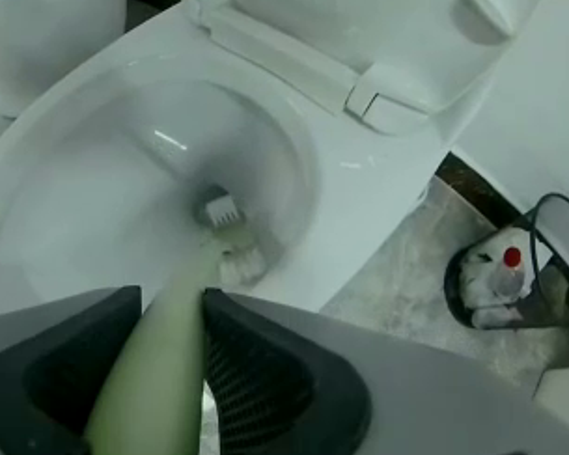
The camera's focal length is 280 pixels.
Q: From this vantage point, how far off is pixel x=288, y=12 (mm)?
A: Estimated at 223 mm.
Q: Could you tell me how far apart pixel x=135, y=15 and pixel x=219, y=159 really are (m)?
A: Straight line: 0.864 m.
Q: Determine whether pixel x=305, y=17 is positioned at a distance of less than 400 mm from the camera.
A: yes
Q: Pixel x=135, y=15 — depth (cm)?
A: About 75.5 cm from the camera.
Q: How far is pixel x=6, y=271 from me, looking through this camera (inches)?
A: Estimated at 8.5 in.
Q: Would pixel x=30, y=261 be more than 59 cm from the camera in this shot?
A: no
